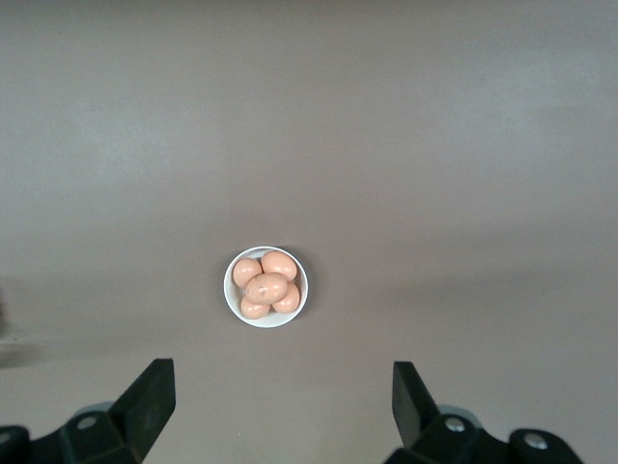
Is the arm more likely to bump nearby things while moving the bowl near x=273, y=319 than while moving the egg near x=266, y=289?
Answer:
Yes.
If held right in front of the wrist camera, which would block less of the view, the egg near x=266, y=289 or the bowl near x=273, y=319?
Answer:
The egg.
